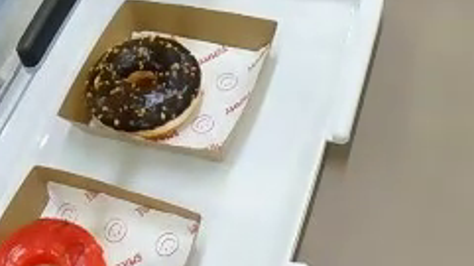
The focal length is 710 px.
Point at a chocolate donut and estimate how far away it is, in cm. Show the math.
Position in the image: (146, 83)
Edge pixels: (87, 87), (199, 87)
Apparent size = 199 - 87 = 112 px
Real size ≈ 8.9 cm
Distance from the camera = focal length · real size / apparent size = 710 · 8.9 / 112 = 56.4 cm
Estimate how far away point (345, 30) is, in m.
0.58
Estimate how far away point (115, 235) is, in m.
0.50
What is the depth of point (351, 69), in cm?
54.2
